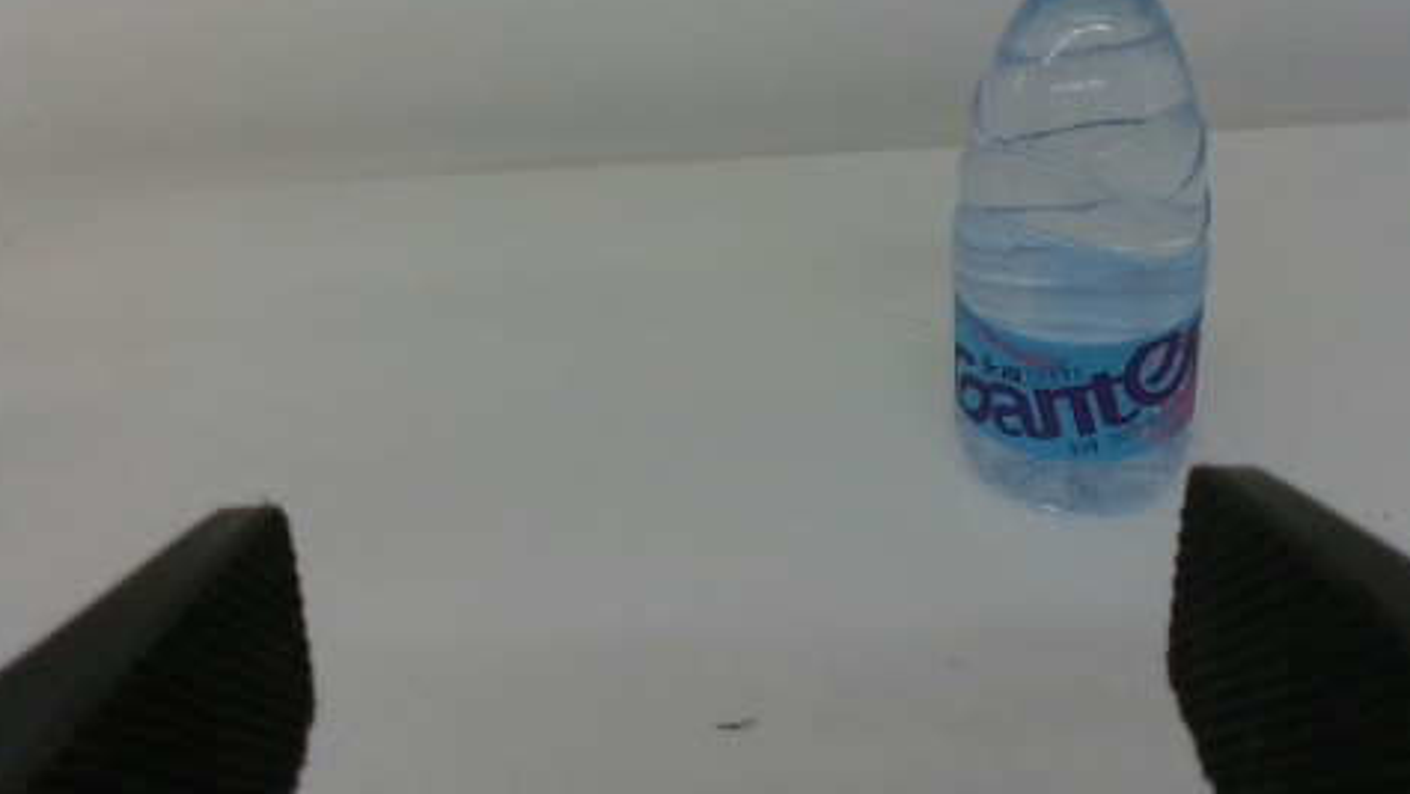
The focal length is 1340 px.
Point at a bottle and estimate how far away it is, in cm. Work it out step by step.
Pixel: (1081, 227)
Edges: (961, 193), (1208, 206)
Size in the image = √((1208 - 961)² + (206 - 193)²) = 247 px
Physical size ≈ 6.0 cm
Distance from the camera = focal length · physical size / size in the image = 1340 · 6.0 / 247 = 32.6 cm
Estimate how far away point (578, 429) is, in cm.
43.7
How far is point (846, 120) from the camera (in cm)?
65.7
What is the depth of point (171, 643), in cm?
9.4
